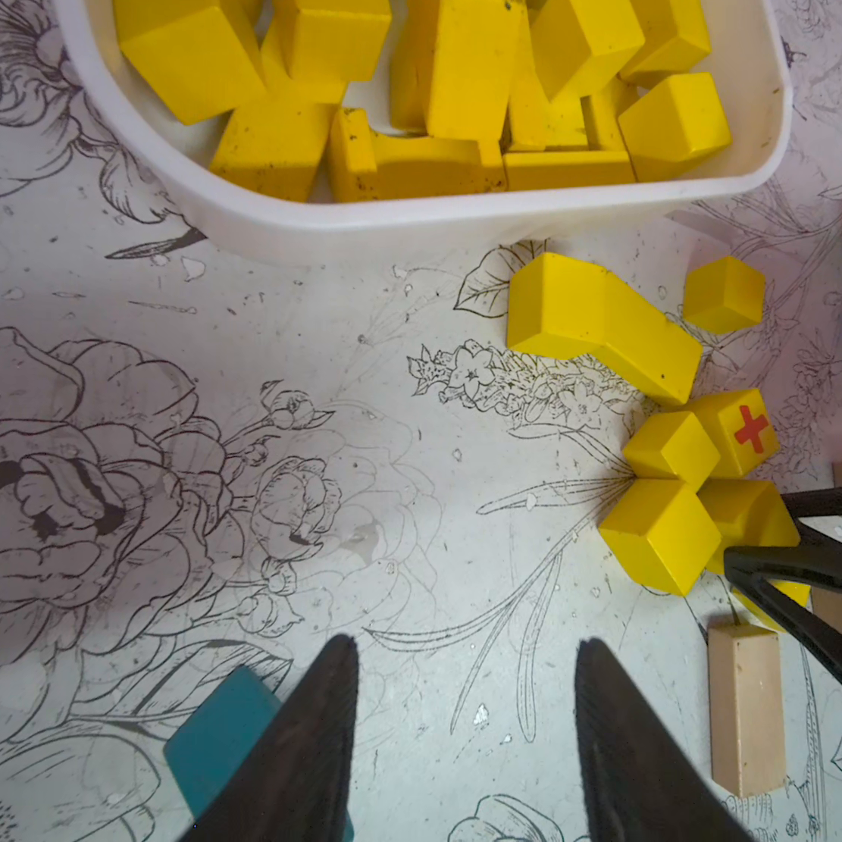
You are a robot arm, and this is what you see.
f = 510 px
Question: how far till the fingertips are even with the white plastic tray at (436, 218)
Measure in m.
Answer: ~0.077 meters

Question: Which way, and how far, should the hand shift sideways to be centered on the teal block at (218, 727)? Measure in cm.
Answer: Left by 7.4 centimeters

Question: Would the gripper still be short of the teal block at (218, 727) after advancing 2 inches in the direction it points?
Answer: Nope

